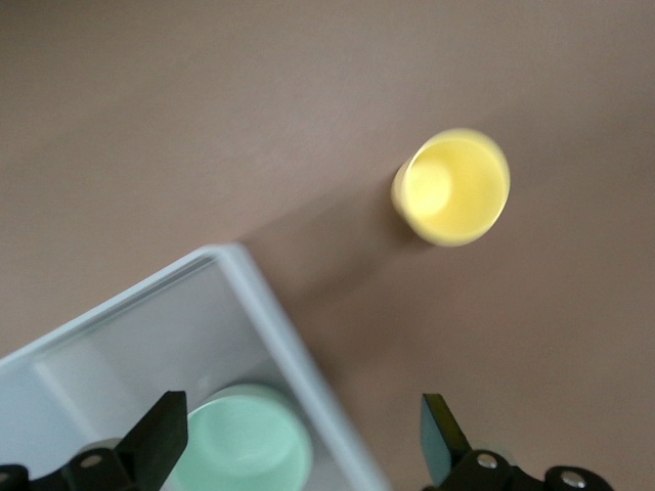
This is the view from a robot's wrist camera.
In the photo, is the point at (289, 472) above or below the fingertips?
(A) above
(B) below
B
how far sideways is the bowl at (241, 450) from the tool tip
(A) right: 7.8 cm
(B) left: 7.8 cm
B
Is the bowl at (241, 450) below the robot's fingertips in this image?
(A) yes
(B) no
A
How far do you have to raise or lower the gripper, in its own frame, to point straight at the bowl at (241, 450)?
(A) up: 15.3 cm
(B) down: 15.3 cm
B
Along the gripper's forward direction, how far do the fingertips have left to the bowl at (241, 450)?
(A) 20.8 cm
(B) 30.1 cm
A
